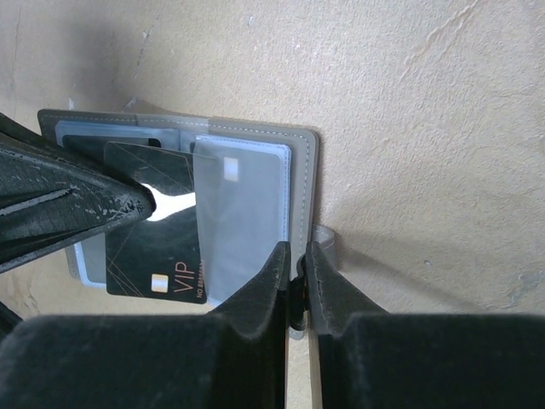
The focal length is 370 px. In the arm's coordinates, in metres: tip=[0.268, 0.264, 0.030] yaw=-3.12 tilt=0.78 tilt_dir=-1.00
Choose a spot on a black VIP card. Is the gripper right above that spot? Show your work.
Black VIP card: pixel (157, 256)
Where the gripper would land: (319, 234)
Offset right in the image ≈ -0.086 m
Offset up in the image ≈ -0.020 m
Image right, in the arm's axes = (cos(yaw), sin(yaw)) = (cos(-3.12), sin(-3.12)) = (-1.000, -0.022)
Image up, in the arm's axes = (-sin(yaw), cos(yaw)) = (0.022, -1.000)
Move = offset right * image right + offset up * image up = -0.086 * (-1.000, -0.022) + (-0.020) * (0.022, -1.000) = (0.086, 0.022) m
Target = tip + move = (0.268, 0.264) + (0.086, 0.022) = (0.354, 0.286) m
Distance to move = sqrt(0.086^2 + 0.022^2) = 0.089 m
Lined up (within 0.02 m)? 0.089 >= 0.02, so no
